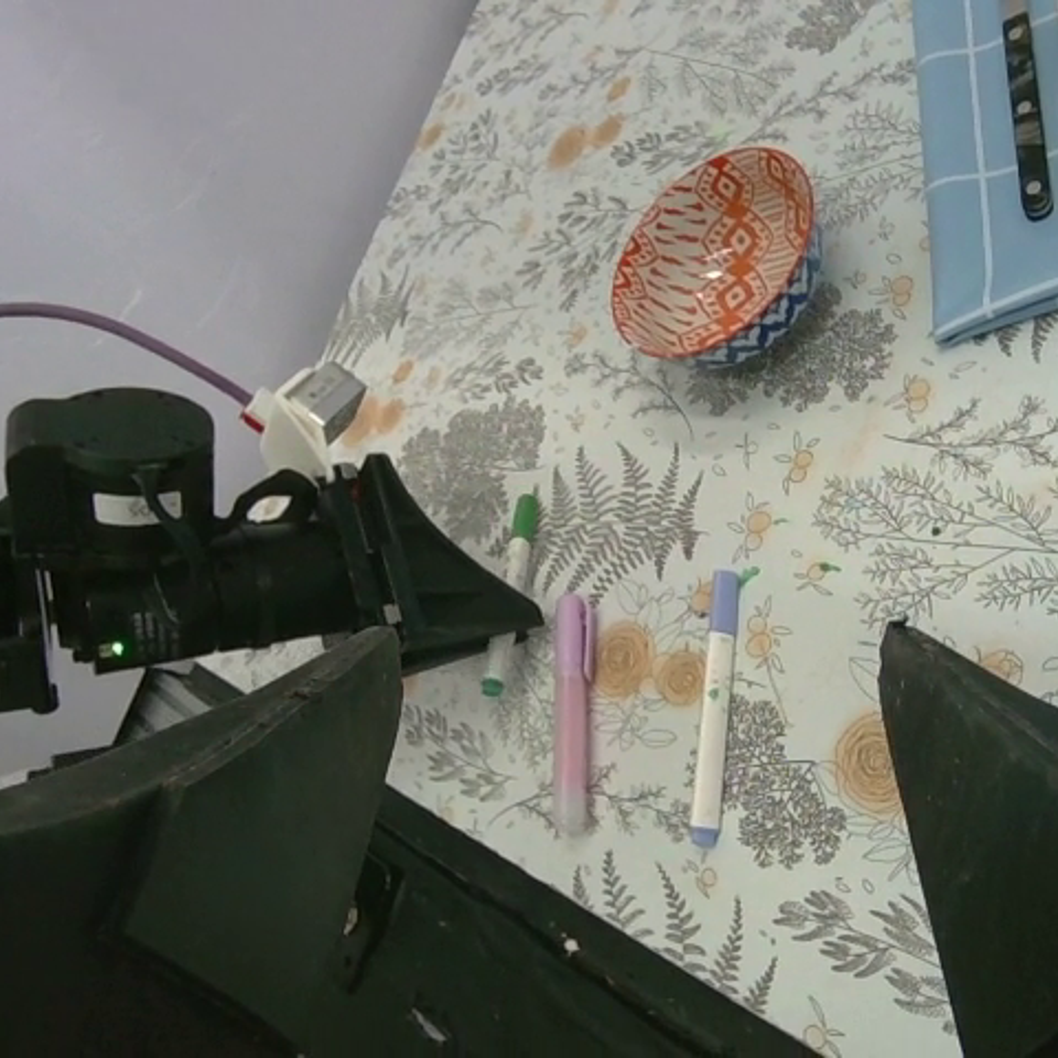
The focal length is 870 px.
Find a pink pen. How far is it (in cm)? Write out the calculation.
Position in the image: (571, 616)
Edge pixels: (571, 834), (575, 596)
Apparent size = √((575 - 571)² + (834 - 596)²) = 238 px
True size ≈ 11.6 cm
Distance from the camera = focal length × true size / apparent size = 870 × 11.6 / 238 = 42.4 cm
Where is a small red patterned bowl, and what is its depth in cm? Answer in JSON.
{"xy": [719, 263], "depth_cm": 47.1}
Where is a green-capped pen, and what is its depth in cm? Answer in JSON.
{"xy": [527, 508], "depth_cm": 50.8}
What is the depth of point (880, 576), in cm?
36.7
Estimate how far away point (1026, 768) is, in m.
0.091
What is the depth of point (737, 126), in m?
0.530
